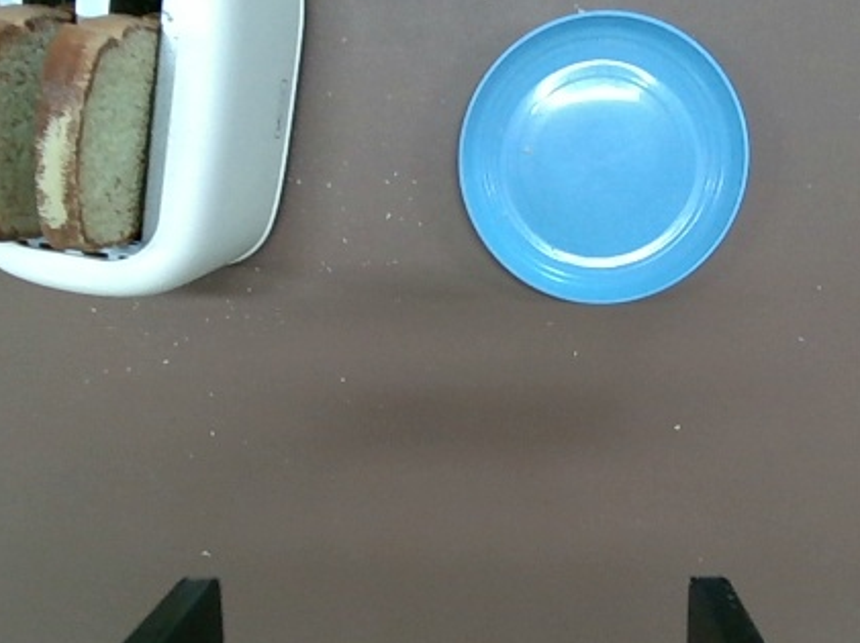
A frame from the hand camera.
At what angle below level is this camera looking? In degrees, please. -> 75 deg
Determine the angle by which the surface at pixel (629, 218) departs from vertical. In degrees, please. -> 86 deg
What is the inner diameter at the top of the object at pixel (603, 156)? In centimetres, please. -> 18.6cm
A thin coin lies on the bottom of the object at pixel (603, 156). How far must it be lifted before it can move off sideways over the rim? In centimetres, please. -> 1.8cm
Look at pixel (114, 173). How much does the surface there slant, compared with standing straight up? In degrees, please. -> 3 deg
